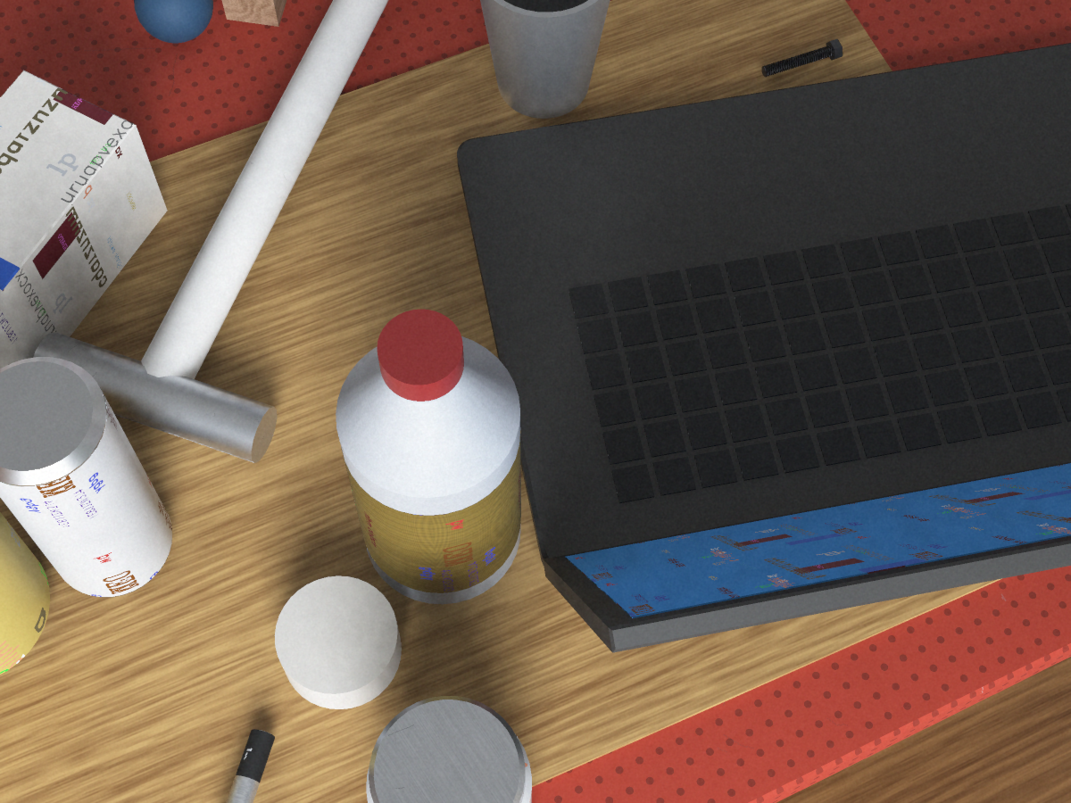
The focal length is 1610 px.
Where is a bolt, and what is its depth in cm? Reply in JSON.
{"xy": [805, 58], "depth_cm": 82.6}
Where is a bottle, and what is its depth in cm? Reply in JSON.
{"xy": [433, 459], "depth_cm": 58.5}
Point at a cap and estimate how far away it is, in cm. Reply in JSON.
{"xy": [338, 642], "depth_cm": 67.1}
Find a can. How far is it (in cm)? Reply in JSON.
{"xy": [78, 479], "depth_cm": 59.6}
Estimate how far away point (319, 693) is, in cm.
66.4
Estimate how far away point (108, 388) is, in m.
0.721
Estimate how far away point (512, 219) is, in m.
0.776
